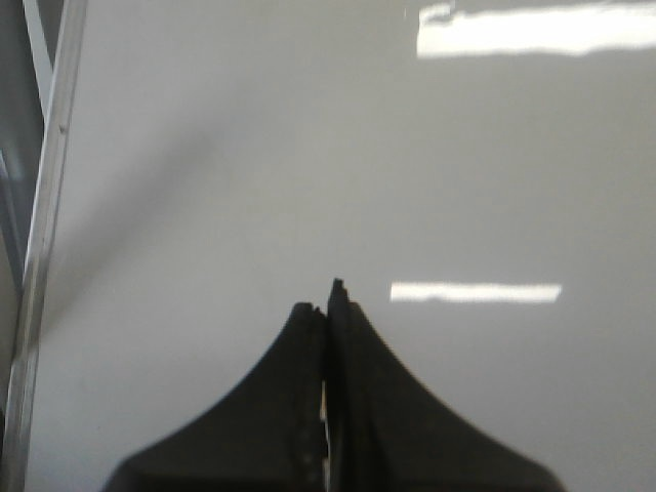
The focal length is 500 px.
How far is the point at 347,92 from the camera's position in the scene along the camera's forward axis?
47.0 cm

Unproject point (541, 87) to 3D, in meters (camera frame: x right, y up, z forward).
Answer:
(0.194, 0.123, 0.461)

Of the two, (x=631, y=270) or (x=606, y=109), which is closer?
(x=631, y=270)

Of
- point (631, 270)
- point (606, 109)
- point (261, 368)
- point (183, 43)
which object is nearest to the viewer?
point (261, 368)

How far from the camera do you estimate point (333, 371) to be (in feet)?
0.355

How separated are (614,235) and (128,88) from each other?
0.454 metres

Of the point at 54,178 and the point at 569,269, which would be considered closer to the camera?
the point at 569,269

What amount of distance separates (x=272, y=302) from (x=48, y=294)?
0.195 meters

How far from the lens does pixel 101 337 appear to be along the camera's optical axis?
1.410 ft

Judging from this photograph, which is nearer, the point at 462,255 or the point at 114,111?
the point at 462,255

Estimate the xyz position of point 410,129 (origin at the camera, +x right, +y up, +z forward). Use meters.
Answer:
(0.074, 0.085, 0.458)

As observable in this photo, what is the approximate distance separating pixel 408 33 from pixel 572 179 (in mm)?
202

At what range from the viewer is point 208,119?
471mm

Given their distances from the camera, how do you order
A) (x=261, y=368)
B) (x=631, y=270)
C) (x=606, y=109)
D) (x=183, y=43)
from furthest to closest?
(x=183, y=43) > (x=606, y=109) > (x=631, y=270) > (x=261, y=368)

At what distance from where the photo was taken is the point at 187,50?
0.487 metres

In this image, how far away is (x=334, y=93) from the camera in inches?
18.52

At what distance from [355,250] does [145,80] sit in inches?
10.15

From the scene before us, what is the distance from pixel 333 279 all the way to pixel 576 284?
20.1 cm

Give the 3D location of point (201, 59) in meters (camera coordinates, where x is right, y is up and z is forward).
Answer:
(-0.122, 0.157, 0.484)

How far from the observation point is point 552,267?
16.68 inches

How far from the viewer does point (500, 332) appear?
1.361 ft

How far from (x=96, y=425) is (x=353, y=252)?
0.835ft

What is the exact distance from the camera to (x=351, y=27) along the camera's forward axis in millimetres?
485
